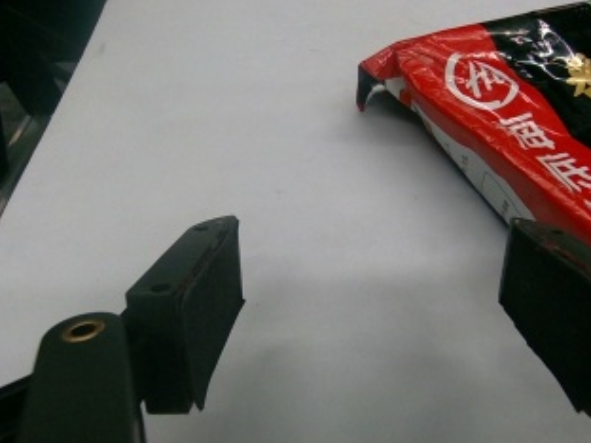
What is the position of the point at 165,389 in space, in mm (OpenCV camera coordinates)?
(-21, 27, 68)

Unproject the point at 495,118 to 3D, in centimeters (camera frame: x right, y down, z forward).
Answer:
(6.8, -3.5, 13.4)

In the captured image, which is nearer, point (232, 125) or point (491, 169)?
point (491, 169)

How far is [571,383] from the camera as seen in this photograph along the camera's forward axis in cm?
6.8

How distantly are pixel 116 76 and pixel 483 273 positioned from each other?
18.9 cm

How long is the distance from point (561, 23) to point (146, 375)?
195 millimetres

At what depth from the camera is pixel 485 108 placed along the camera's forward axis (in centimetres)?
13.6

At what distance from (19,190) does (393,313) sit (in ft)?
0.47

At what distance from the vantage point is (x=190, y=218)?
0.15 metres

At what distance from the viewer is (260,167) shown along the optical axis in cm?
16.4

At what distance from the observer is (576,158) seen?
124mm

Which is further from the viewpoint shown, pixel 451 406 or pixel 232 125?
pixel 232 125

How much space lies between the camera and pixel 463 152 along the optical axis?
13.8cm

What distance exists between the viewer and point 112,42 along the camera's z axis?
0.23 m

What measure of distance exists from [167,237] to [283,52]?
0.12 metres

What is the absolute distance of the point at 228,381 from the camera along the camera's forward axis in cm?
11.5

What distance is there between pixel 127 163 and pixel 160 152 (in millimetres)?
13

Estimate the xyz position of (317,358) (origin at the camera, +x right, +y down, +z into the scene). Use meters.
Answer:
(0.006, 0.039, 0.117)

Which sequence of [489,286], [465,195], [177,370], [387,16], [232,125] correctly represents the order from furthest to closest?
1. [387,16]
2. [232,125]
3. [465,195]
4. [489,286]
5. [177,370]

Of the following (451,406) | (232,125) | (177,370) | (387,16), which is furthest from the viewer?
(387,16)

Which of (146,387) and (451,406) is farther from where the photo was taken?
(451,406)

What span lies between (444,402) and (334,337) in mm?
34

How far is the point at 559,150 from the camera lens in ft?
0.42
